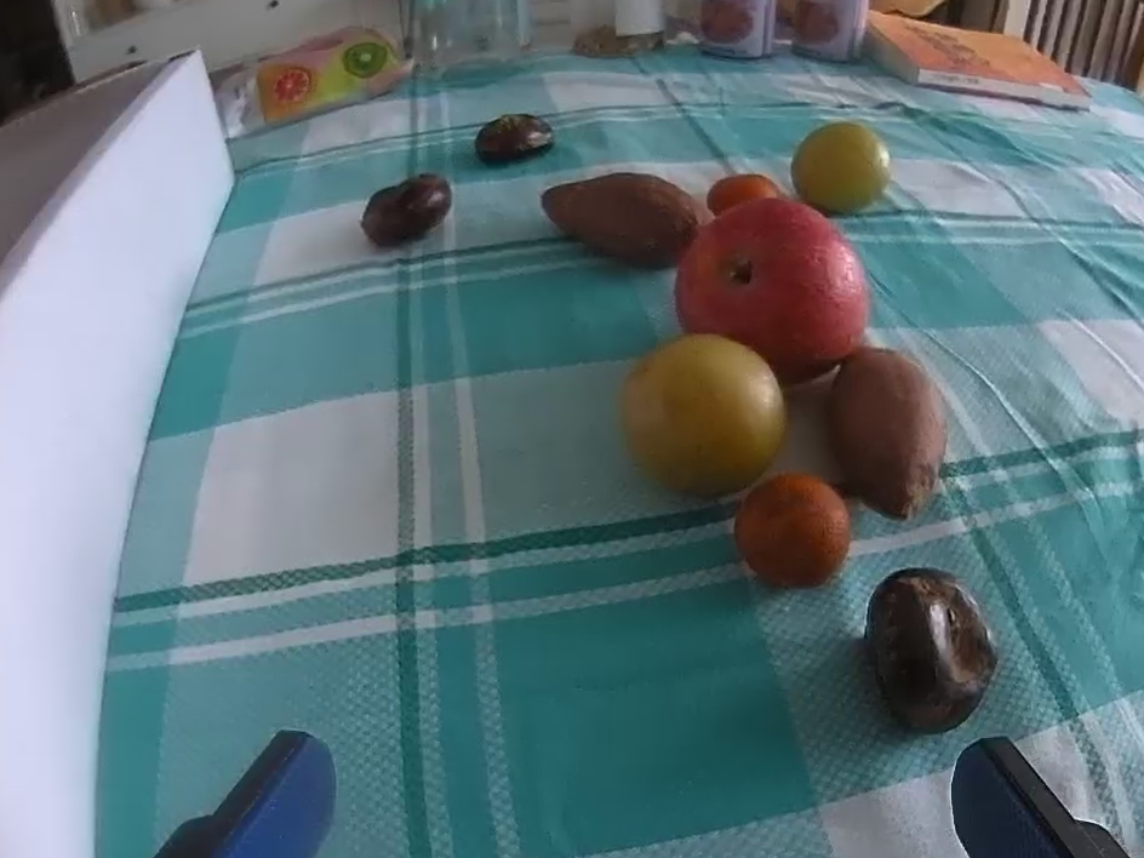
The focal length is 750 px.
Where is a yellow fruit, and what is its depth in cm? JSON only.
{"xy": [704, 416], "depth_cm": 20.7}
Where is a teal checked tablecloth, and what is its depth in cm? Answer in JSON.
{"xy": [601, 731], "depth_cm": 18.7}
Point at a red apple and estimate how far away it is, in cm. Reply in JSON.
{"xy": [773, 285], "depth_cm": 22.7}
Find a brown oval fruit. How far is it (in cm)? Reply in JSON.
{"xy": [886, 430], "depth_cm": 20.9}
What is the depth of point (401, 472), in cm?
24.2
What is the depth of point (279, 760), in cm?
9.7
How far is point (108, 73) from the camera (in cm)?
188.4
